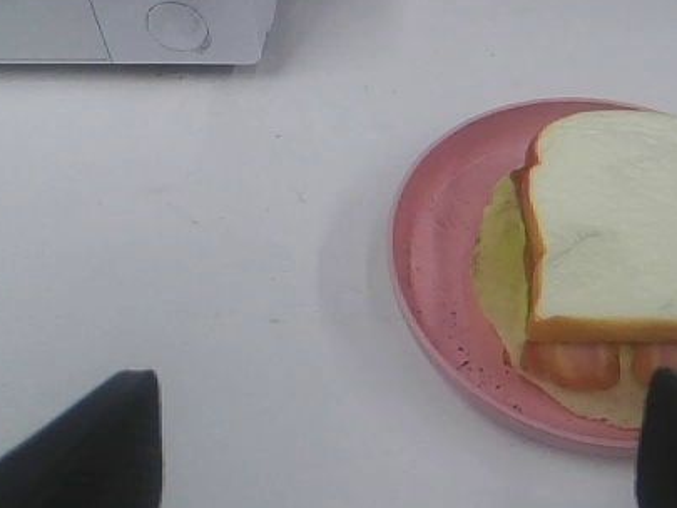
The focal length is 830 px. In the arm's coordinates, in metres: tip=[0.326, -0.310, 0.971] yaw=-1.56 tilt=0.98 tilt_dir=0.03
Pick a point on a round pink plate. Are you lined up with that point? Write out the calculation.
Round pink plate: at (438, 238)
Spot straight below the gripper: below the picture
Error right in the picture: about 0.020 m
Error up in the picture: about 0.203 m
Picture right, in the arm's axes = (cos(yaw), sin(yaw)) = (cos(-1.56), sin(-1.56)) = (0.011, -1.000)
Picture up, in the arm's axes = (-sin(yaw), cos(yaw)) = (1.000, 0.011)
Move = error right * picture right + error up * picture up = 0.020 * (0.011, -1.000) + 0.203 * (1.000, 0.011) = (0.203, -0.018) m
Goal = tip + move = (0.326, -0.310) + (0.203, -0.018) = (0.529, -0.328) m
Distance to move = sqrt(0.203^2 + (-0.018)^2) = 0.204 m
Lined up (within 0.02 m)? 0.204 >= 0.02, so no
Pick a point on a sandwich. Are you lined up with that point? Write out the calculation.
Sandwich: at (646, 246)
Spot straight below the gripper: below the picture
Error right in the picture: about 0.112 m
Error up in the picture: about 0.164 m
Picture right, in the arm's axes = (cos(yaw), sin(yaw)) = (cos(-1.56), sin(-1.56)) = (0.011, -1.000)
Picture up, in the arm's axes = (-sin(yaw), cos(yaw)) = (1.000, 0.011)
Move = error right * picture right + error up * picture up = 0.112 * (0.011, -1.000) + 0.164 * (1.000, 0.011) = (0.165, -0.110) m
Goal = tip + move = (0.326, -0.310) + (0.165, -0.110) = (0.491, -0.420) m
Distance to move = sqrt(0.165^2 + (-0.110)^2) = 0.198 m
Lined up (within 0.02 m)? 0.198 >= 0.02, so no
